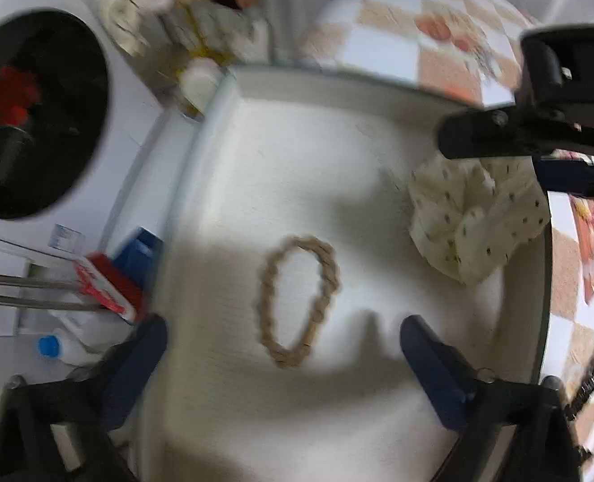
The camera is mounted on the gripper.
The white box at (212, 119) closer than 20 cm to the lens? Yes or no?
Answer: yes
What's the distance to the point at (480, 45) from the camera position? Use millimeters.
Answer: Depth: 192 mm.
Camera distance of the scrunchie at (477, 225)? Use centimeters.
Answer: It's roughly 11.1 cm from the lens.
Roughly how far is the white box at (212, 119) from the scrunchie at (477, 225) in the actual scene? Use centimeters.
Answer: Estimated: 15.1 cm.
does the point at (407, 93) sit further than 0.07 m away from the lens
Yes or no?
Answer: yes
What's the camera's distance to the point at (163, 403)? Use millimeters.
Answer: I'd estimate 131 mm.
